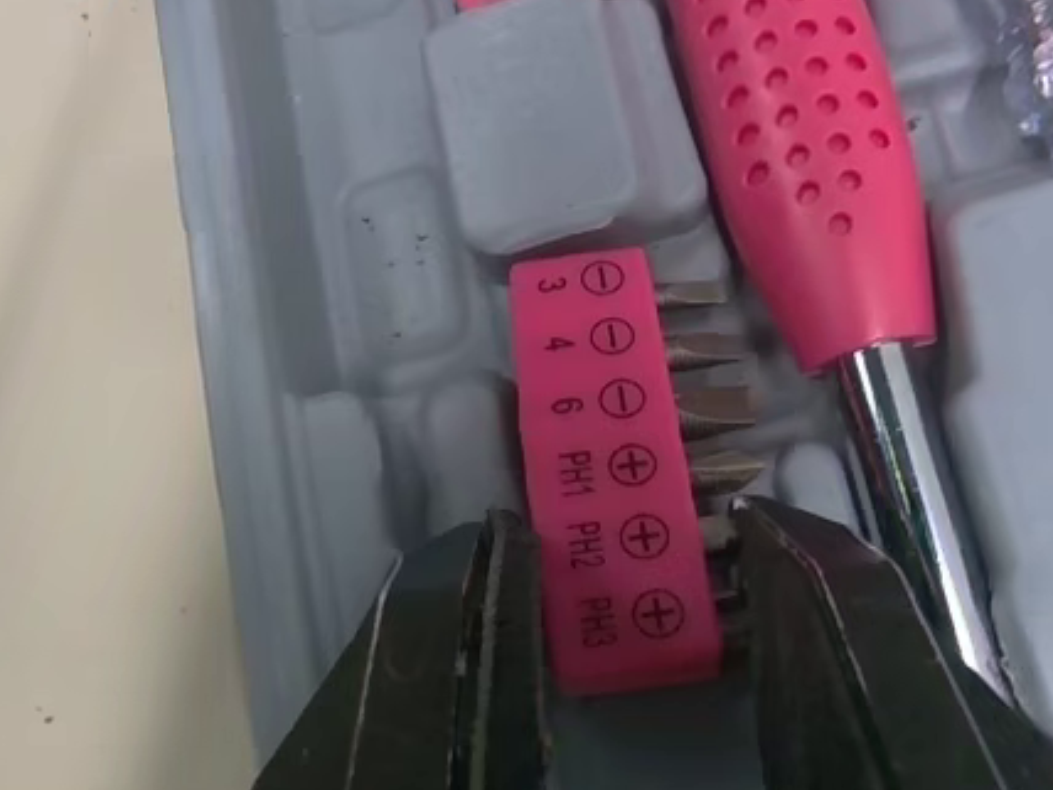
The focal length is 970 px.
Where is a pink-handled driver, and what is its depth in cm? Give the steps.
Location: (798, 89)
Endpoints: (756, 282), (925, 240)
Size in pixels = √((925 - 756)² + (282 - 240)²) = 174 px
True size ≈ 1.8 cm
Distance = focal length · true size / size in pixels = 970 · 1.8 / 174 = 10.0 cm
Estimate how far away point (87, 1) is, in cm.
15.0
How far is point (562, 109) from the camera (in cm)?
11.1
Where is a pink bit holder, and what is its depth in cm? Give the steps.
Location: (601, 456)
Endpoints: (570, 253), (643, 688)
Size in pixels = √((643 - 570)² + (688 - 253)²) = 441 px
True size ≈ 4.7 cm
Distance = focal length · true size / size in pixels = 970 · 4.7 / 441 = 10.3 cm
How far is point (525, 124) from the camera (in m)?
0.111
